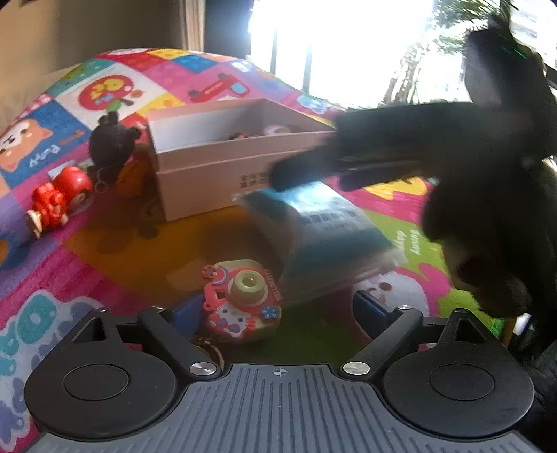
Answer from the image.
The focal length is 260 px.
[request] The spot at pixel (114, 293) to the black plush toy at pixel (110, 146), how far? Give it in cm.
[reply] ~21.0 centimeters
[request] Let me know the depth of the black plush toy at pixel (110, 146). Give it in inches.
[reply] ~10.6 inches
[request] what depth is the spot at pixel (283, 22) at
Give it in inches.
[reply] ~98.9 inches
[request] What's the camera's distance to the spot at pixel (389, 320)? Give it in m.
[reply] ~0.102 meters
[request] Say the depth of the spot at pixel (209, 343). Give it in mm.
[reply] ~137 millimeters
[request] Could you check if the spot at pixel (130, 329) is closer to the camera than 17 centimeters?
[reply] Yep
